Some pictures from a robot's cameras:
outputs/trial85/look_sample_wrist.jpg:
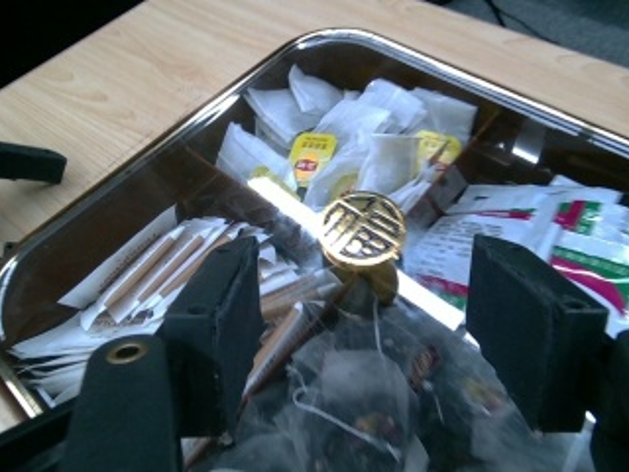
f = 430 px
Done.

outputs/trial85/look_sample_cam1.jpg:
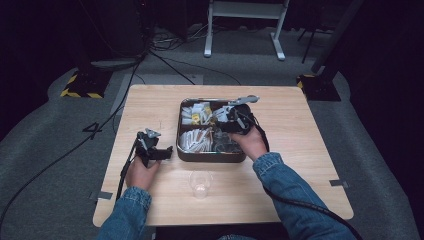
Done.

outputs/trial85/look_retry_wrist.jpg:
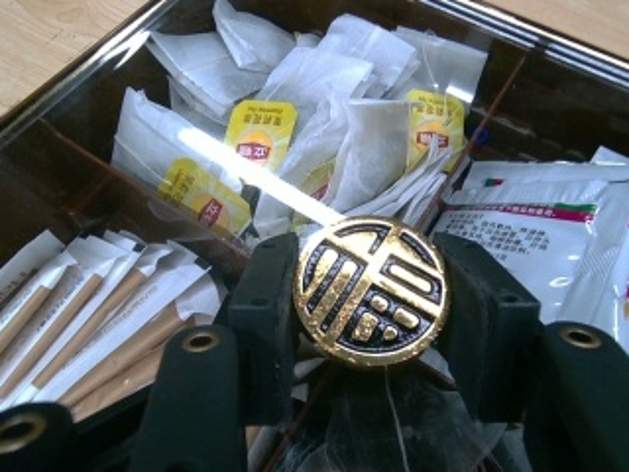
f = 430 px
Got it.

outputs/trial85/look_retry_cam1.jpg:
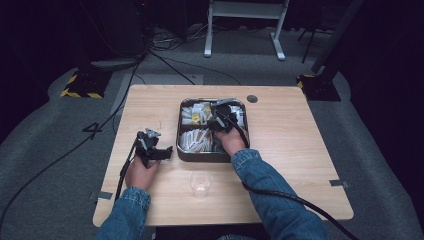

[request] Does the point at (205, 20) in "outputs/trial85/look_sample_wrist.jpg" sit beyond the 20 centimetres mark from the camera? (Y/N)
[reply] Y
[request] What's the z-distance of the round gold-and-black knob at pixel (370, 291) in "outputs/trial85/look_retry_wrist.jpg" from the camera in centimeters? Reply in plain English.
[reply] Around 8.4 centimetres.
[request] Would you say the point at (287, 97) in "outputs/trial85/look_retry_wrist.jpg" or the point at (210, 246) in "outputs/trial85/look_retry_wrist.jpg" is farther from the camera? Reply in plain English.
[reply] I'd go with the point at (287, 97) in "outputs/trial85/look_retry_wrist.jpg".
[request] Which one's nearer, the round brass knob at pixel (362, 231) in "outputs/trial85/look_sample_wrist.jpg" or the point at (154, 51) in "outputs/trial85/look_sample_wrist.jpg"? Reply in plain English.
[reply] The round brass knob at pixel (362, 231) in "outputs/trial85/look_sample_wrist.jpg" is closer.
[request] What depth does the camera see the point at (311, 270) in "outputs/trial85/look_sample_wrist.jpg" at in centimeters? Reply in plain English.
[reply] Maybe 18.5 centimetres.
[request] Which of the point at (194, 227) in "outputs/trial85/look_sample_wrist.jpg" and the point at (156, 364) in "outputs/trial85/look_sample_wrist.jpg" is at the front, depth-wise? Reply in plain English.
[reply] the point at (156, 364) in "outputs/trial85/look_sample_wrist.jpg"
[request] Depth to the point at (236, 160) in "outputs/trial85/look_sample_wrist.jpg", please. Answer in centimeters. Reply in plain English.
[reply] The camera is 23.6 centimetres from the point at (236, 160) in "outputs/trial85/look_sample_wrist.jpg".
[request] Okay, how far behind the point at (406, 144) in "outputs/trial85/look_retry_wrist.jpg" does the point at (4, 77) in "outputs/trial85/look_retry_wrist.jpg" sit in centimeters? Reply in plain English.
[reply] Just about 7.8 centimetres.
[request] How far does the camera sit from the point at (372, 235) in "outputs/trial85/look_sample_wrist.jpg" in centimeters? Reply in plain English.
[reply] Somewhere near 15.5 centimetres.
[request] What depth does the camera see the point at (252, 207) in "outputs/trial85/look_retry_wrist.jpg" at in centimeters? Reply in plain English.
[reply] About 14.6 centimetres from the camera.
